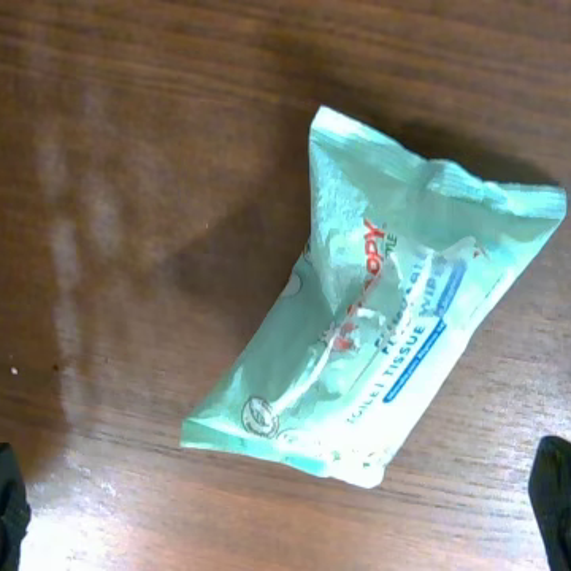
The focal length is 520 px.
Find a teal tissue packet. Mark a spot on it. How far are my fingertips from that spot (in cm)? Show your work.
Where the fingertips would meet: at (275, 468), depth ≈ 9.5 cm
Teal tissue packet: at (429, 235), depth ≈ 14.5 cm
Ahead = object depth - fingertip depth = 14.5 - 9.5 = 5.0 cm
Right of the fingertips ≈ 4.3 cm
Down from the fingertips ≈ -4.8 cm
Total distance = sqrt(ahead^2 + right^2 + down^2) = sqrt(5.0^2 + 4.3^2 + (-4.8)^2) = 8.2 cm
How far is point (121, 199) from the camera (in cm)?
19.1
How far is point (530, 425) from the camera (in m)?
0.203
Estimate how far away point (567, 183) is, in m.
0.163
